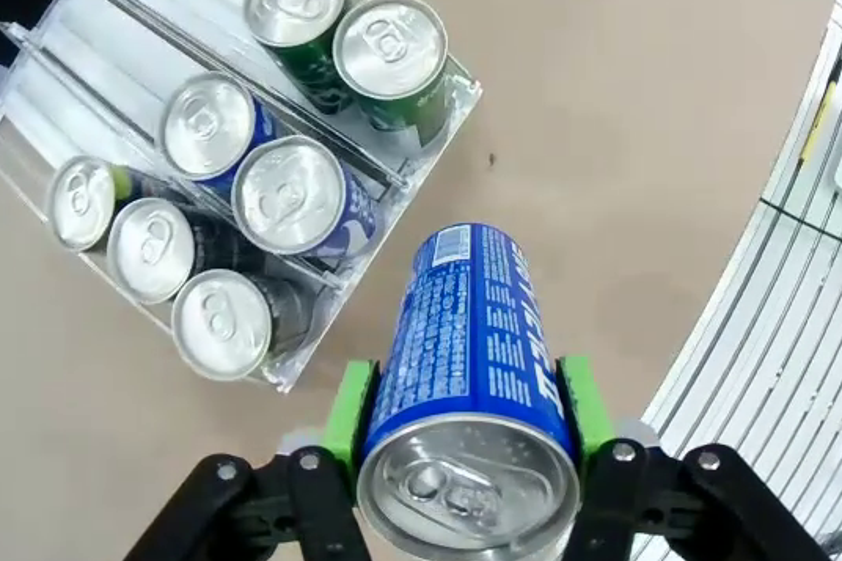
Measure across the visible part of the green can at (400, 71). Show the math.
Actual span ≈ 4.8 cm
Edges: (357, 98), (446, 44)
Span in the image = √((446 − 357)² + (98 − 44)²) = 104 px
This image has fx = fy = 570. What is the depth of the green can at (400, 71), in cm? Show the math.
Depth = focal length × actual span ÷ span in the image = 570 × 4.8 ÷ 104 = 26.3 cm
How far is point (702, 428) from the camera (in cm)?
50.6
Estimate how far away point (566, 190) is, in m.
0.39
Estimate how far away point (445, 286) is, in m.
0.16
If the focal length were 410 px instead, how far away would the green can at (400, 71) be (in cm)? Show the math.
Depth = focal length × actual span ÷ span in the image = 410 × 4.8 ÷ 104 = 18.9 cm
